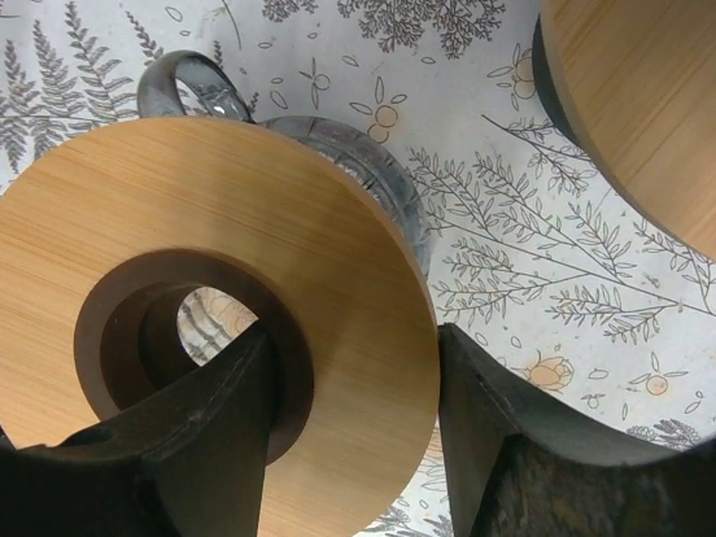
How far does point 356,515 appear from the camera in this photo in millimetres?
144

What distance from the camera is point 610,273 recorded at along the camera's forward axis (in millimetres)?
241

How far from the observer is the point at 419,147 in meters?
0.242

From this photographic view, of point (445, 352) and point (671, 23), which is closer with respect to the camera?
point (671, 23)

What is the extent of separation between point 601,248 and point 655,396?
7.3 cm

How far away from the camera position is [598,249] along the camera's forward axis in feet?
0.786

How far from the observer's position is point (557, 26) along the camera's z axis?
0.094m

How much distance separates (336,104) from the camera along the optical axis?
0.797 feet

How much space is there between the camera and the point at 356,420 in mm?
135

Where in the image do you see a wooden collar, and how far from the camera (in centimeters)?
(686, 118), 9.3 centimeters

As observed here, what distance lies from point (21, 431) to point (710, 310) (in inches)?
10.14

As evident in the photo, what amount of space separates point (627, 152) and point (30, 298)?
13.5 cm

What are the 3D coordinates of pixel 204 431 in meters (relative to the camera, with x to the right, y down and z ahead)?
(-0.022, 0.023, 0.079)

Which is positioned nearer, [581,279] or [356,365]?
[356,365]

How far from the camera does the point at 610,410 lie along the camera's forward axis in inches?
10.06

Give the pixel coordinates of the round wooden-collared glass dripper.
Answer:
(129,222)

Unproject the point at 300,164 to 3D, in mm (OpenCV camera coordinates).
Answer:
(-12, -22, 118)

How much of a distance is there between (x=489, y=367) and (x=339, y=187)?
0.156 ft

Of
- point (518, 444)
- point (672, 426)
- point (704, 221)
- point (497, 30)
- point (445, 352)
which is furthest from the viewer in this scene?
point (672, 426)
